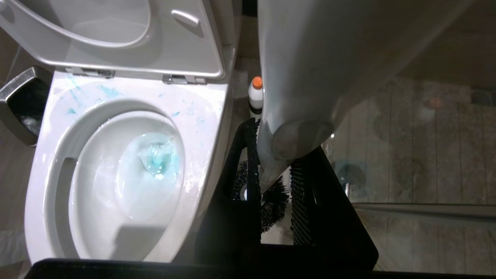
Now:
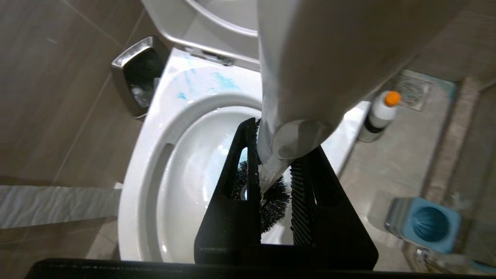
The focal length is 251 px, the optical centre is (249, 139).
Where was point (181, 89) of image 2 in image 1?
[69, 106]
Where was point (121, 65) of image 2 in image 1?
[5, 99]
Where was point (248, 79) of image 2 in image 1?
[131, 86]
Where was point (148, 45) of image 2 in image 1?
[31, 75]
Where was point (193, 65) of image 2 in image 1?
[78, 83]
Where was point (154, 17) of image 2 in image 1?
[24, 44]
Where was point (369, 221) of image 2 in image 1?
hidden
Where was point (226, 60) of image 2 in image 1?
[107, 73]
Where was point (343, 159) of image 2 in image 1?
[217, 131]
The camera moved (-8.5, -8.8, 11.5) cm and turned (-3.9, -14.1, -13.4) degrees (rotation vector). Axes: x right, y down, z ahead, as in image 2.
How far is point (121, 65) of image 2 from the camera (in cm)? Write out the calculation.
Same point in image 1: (5, 99)
Lens distortion: small
Corrected for the turn = (5, 99) rotated by (3.9, 14.1, 13.4) degrees = (114, 49)
Disparity in y = 49 - 65 = -16 px
Pixels from centre = 49 - 139 = -90 px
Depth = (focal length * move down - pixels from centre * move ahead) / disparity = (251 * (-8.8) - (-90) * 11.5) / (-16) = (-2208.8 - (-1035)) / (-16) = -1173.8 / (-16) = 73.4 cm
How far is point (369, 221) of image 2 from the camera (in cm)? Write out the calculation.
Same point in image 1: hidden, so can't triangulate
Estimated depth ~ 76.5 cm
